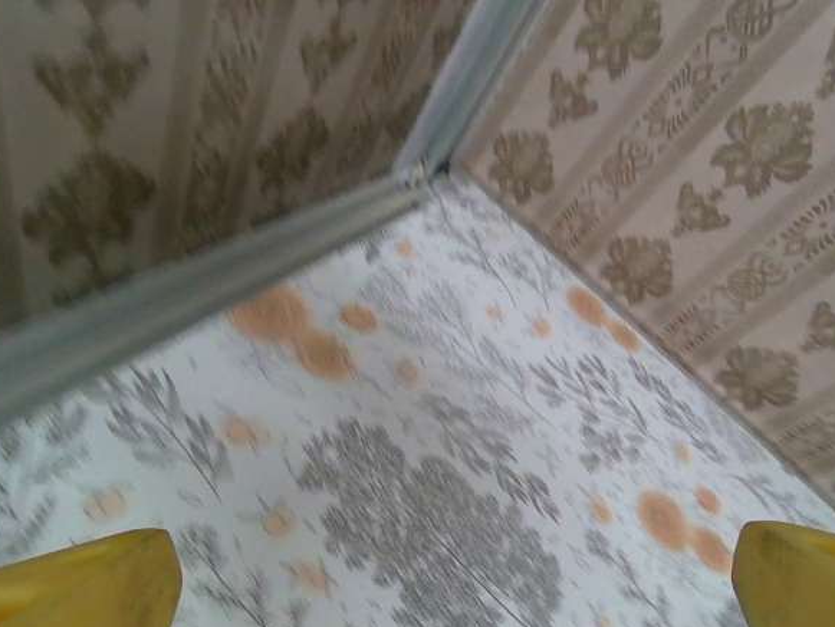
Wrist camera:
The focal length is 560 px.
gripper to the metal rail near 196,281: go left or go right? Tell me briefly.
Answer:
To line up with the metal rail near 196,281, the gripper must shift left.
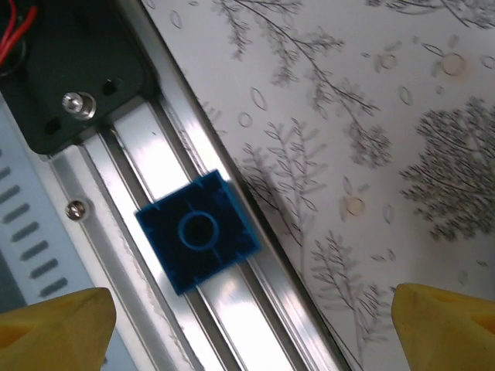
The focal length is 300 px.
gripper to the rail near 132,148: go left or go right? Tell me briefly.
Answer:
To line up with the rail near 132,148, the gripper must shift left.
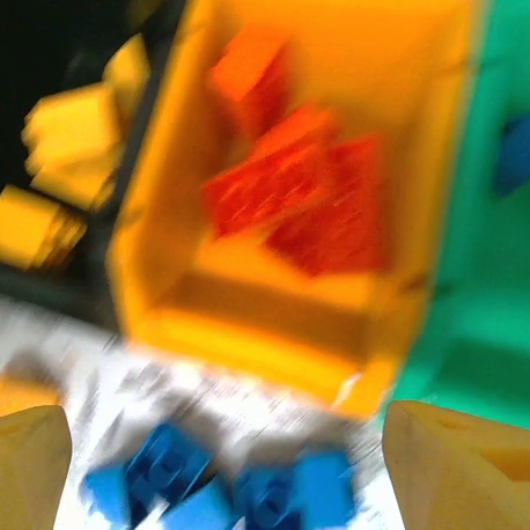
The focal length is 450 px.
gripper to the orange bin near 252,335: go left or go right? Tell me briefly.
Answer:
To line up with the orange bin near 252,335, the gripper must shift right.
